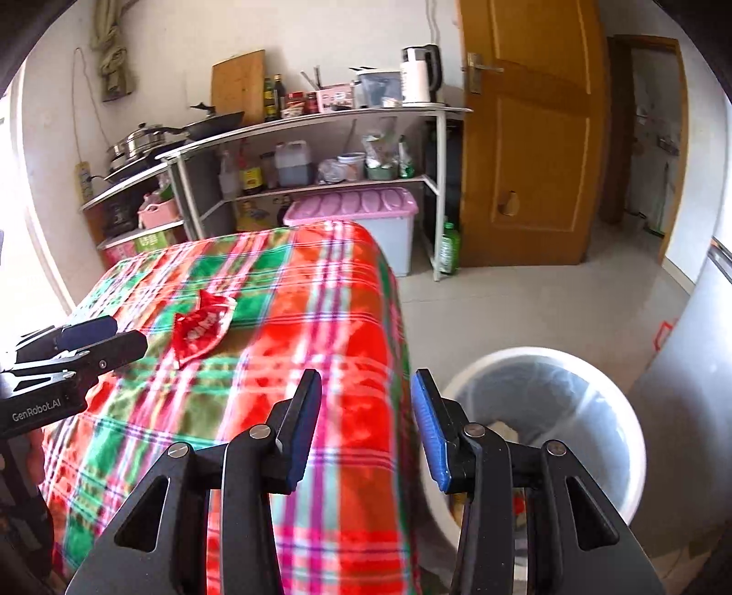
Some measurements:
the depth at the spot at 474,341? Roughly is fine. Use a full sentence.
The distance between the lens and the spot at 474,341 is 92 cm.

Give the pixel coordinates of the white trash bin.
549,412

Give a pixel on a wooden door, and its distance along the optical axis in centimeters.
526,137, 86 cm

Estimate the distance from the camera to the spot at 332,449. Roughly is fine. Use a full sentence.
Looking through the camera, the spot at 332,449 is about 17 cm away.

